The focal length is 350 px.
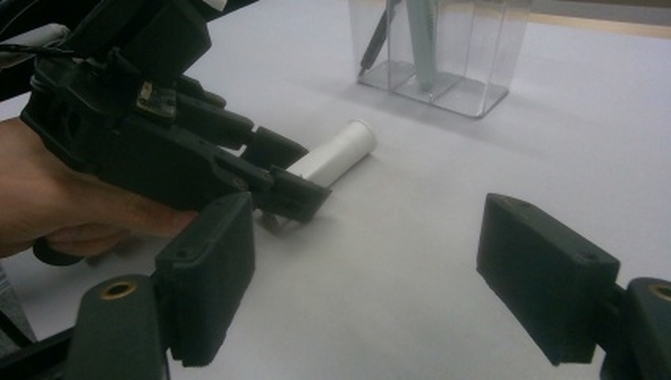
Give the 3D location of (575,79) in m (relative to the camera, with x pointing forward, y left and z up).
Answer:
(0.293, -0.206, 0.094)

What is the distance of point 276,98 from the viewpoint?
32.6 centimetres

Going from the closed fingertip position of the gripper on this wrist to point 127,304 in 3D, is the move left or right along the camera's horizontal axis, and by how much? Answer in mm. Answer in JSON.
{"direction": "left", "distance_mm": 44}

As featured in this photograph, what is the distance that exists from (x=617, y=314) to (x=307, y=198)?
0.144 meters

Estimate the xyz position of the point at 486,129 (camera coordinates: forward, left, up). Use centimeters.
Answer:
(25.6, -11.3, 4.5)

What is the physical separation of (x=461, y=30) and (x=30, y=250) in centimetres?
31.5

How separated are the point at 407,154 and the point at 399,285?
105 mm

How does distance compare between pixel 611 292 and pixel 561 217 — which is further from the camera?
pixel 561 217

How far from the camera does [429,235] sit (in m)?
0.192

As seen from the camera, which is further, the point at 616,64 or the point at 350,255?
the point at 616,64

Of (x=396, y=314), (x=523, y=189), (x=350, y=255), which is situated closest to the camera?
(x=396, y=314)

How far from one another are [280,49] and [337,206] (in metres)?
0.273

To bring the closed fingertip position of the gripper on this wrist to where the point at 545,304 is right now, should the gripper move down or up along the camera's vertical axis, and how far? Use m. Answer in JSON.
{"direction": "down", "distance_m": 0.019}

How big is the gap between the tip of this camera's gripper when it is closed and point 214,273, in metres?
0.055

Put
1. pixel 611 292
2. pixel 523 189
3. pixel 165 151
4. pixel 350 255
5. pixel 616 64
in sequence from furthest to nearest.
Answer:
pixel 616 64
pixel 523 189
pixel 350 255
pixel 165 151
pixel 611 292

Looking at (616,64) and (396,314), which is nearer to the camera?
(396,314)

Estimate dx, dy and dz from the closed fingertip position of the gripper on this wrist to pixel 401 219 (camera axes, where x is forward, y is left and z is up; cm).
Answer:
(9.0, -3.0, -1.1)

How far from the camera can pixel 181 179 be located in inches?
5.83

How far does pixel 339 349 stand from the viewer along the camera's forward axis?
6.02 inches

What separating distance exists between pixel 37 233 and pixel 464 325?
204 mm

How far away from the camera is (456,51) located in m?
0.241

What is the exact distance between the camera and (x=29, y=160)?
0.154 meters

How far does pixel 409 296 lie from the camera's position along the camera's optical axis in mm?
167

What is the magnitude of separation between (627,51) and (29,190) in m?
0.457

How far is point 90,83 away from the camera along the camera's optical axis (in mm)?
135

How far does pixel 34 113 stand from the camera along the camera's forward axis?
0.140 meters

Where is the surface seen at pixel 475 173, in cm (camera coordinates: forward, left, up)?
(22.3, -9.1, 1.1)
